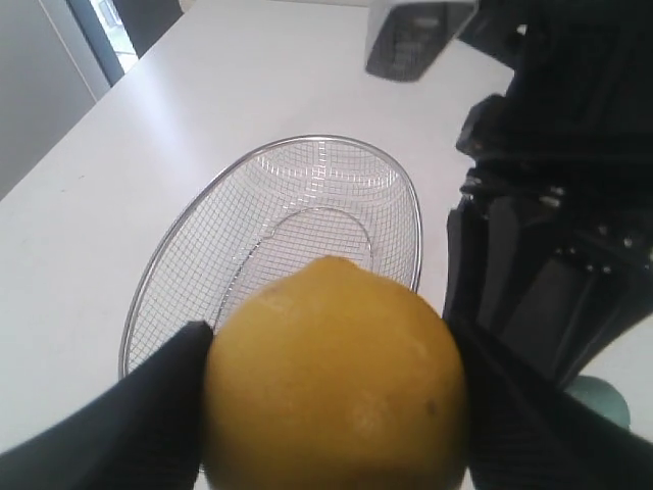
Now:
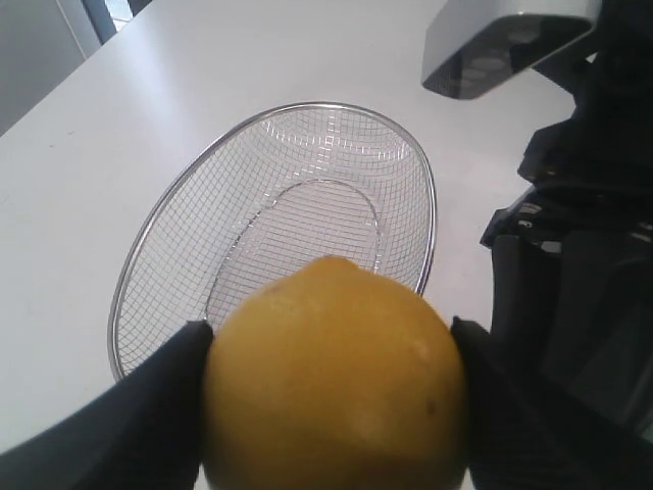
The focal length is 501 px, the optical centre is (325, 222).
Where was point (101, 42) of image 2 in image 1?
[110, 84]
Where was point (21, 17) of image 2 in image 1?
[34, 68]
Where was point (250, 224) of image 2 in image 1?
[250, 254]
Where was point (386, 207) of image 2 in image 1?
[378, 231]
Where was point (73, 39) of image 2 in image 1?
[84, 84]
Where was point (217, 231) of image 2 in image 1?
[219, 263]
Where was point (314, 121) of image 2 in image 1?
[306, 153]
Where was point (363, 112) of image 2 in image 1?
[351, 143]
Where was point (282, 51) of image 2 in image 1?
[277, 86]
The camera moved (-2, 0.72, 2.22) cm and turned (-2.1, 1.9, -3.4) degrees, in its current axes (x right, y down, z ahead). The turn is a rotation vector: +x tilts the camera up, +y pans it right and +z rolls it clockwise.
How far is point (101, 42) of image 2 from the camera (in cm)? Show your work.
In image 1: (110, 84)
Lens distortion: small
With the camera's turn undone = (110, 84) rotated by (2.1, -1.9, 3.4) degrees = (97, 48)
Shift in y = 48 − 42 = 6 px, too small to triangulate
Estimated depth ≈ 107.0 cm
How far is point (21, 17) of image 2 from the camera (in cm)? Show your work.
In image 1: (34, 68)
Lens distortion: small
With the camera's turn undone = (34, 68) rotated by (2.1, -1.9, 3.4) degrees = (18, 26)
Shift in y = 26 − 17 = 9 px, too small to triangulate
Estimated depth ≈ 89.9 cm
